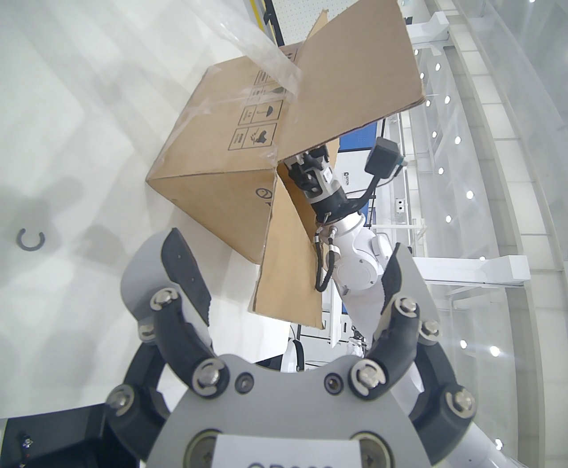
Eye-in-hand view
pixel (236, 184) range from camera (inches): 8.3
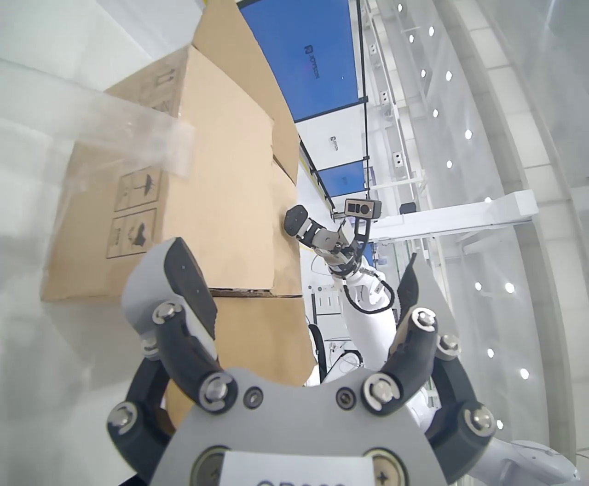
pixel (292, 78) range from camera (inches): 95.6
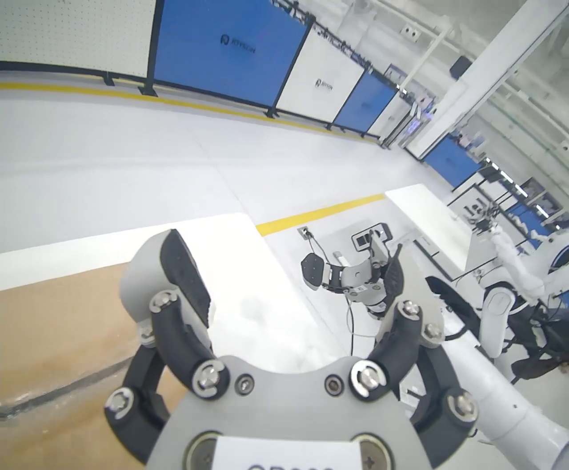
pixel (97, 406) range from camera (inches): 6.9
